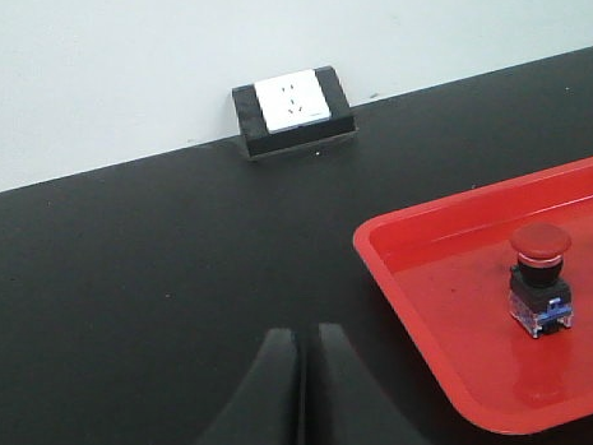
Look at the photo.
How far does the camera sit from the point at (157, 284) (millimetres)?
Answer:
About 604 millimetres from the camera.
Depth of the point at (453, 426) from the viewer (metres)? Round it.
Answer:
Looks like 0.40 metres.
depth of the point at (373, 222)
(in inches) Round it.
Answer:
The camera is 22 inches from the point at (373, 222).
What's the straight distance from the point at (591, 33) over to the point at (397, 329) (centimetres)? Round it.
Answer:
They're about 70 centimetres apart.
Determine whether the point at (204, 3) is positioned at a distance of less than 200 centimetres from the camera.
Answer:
yes
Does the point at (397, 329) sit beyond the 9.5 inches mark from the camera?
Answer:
yes
